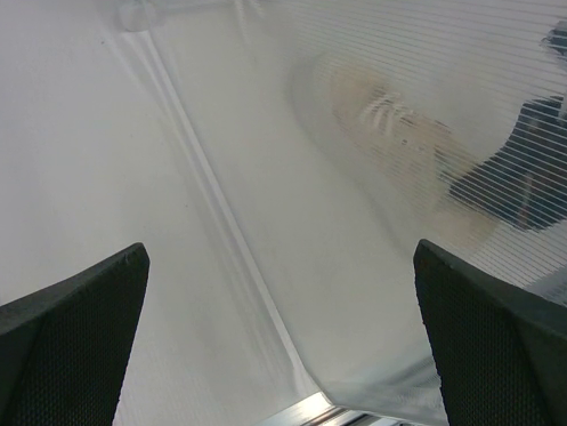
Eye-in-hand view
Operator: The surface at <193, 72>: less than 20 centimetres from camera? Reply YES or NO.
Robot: NO
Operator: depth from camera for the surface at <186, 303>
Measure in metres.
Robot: 0.381 metres
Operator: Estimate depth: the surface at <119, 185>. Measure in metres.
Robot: 0.397 metres
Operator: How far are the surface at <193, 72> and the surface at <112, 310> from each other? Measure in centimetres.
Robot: 37.4 centimetres
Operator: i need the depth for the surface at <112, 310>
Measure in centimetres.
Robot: 11.9 centimetres
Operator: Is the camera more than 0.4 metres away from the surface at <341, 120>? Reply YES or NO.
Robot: YES
